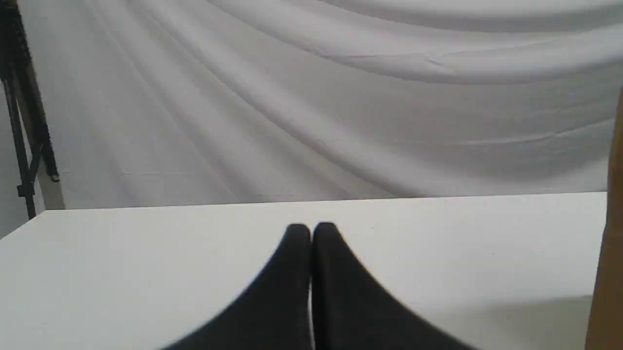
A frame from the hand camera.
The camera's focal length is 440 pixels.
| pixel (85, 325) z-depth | 18.2 in. |
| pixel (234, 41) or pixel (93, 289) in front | Pixel (93, 289). |
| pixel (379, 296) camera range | 3.1 in. |
